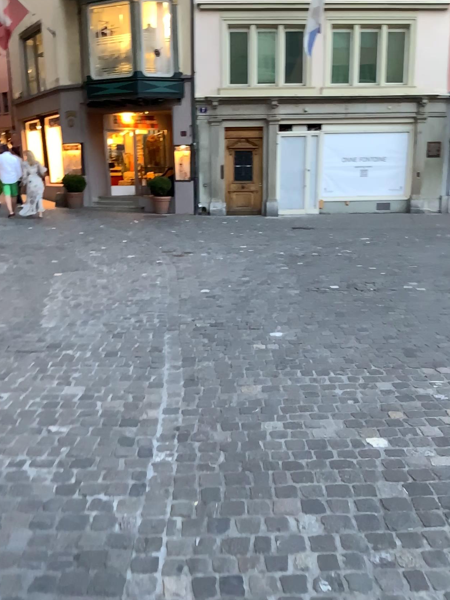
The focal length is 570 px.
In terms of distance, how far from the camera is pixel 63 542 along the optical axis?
202cm

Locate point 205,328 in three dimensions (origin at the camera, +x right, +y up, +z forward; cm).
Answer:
(-16, -23, 455)

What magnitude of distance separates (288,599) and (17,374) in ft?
7.86

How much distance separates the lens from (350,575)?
72.1 inches

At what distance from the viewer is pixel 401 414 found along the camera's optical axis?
296 centimetres

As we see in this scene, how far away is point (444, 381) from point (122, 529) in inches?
84.1

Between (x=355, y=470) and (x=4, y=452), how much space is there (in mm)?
1579

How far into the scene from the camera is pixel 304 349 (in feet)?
13.2

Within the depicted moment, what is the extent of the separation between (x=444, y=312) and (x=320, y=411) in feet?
7.47

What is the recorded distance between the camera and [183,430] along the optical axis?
2.87m

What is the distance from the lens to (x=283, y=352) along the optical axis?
13.1 ft

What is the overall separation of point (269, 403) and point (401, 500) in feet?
3.44

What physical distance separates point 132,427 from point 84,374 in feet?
2.71

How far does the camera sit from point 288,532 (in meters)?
2.06

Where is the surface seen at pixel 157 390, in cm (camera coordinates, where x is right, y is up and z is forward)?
(-40, -53, 337)

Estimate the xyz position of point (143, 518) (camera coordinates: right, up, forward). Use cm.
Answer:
(-31, -82, 215)

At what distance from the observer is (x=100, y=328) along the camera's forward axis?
178 inches

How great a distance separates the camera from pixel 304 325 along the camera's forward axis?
456 centimetres
